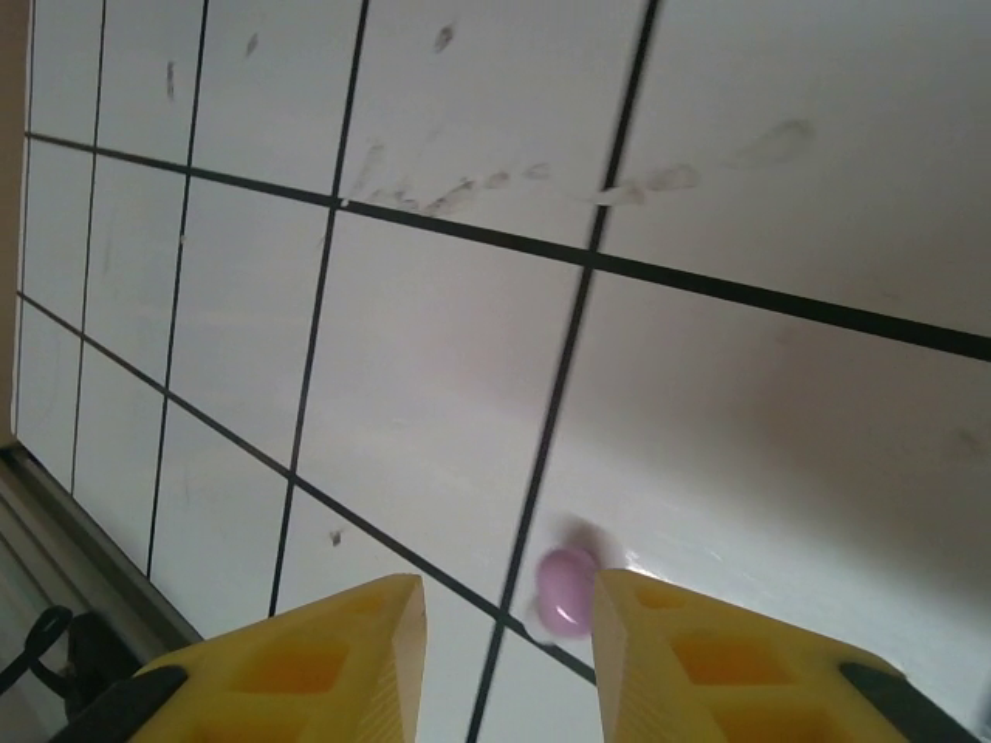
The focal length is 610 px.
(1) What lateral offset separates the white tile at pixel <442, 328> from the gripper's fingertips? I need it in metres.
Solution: left: 0.018
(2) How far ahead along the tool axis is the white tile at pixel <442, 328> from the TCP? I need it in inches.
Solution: 3.8
